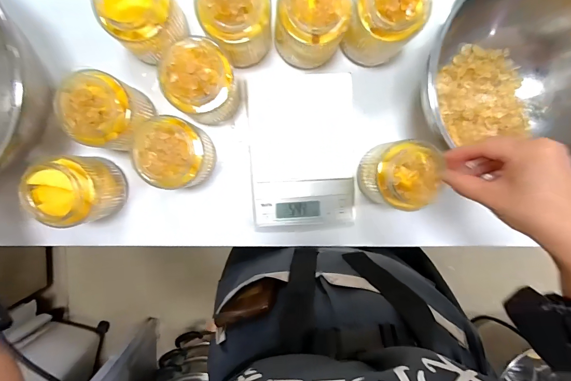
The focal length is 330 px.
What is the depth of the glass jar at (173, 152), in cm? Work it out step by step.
Edge pixels: (131, 152), (215, 152)
Actual size: about 10.8 cm
Size in the image = 215 - 131 = 84 px
Distance from the camera = focal length * actual size / size in the image = 330 * 10.8 / 84 = 42.4 cm
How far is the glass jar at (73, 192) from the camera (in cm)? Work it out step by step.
Edge pixels: (20, 200), (126, 178)
Actual size: about 13.8 cm
Size in the image = sqrt((126 - 20)^2 + (200 - 178)^2) = 108 px
Distance from the camera = focal length * actual size / size in the image = 330 * 13.8 / 108 = 42.2 cm
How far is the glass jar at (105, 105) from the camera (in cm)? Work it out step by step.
Edge pixels: (58, 89), (135, 131)
Actual size: about 10.9 cm
Size in the image = sqrt((135 - 58)^2 + (131 - 89)^2) = 88 px
Distance from the camera = focal length * actual size / size in the image = 330 * 10.9 / 88 = 40.9 cm
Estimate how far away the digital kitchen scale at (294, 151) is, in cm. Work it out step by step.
Edge pixels: (300, 73), (300, 227)
Actual size: about 21.8 cm
Size in the image = 227 - 73 = 154 px
Distance from the camera = focal length * actual size / size in the image = 330 * 21.8 / 154 = 46.7 cm
